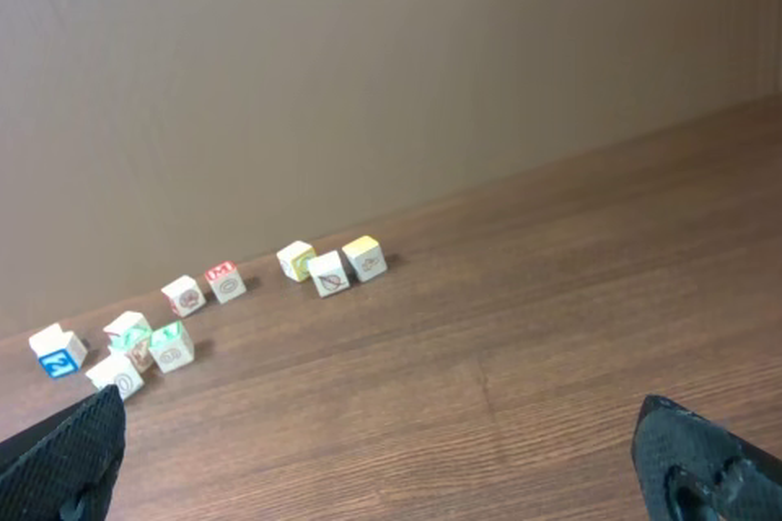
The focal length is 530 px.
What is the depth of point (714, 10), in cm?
58.6
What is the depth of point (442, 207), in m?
0.623
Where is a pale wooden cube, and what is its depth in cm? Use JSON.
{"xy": [325, 266], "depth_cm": 51.0}
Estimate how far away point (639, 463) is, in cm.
9.3
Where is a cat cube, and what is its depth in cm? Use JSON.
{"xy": [173, 342], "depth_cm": 47.3}
